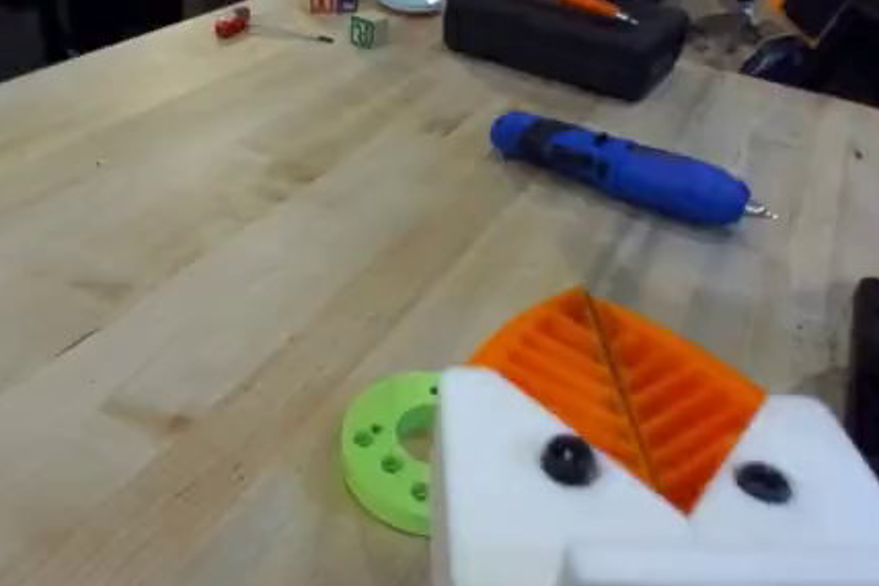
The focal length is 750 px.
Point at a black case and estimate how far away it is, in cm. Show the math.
Pixel: (561, 27)
Opposite edges: (446, 22), (676, 58)
Span in pixels = sqrt((676 - 446)**2 + (58 - 22)**2) = 233 px
Real span ~ 24.7 cm
Depth = focal length * real span / span in pixels = 750 * 24.7 / 233 = 79.5 cm
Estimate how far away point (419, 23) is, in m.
0.899
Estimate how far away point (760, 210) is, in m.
0.602
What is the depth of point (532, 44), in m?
0.773
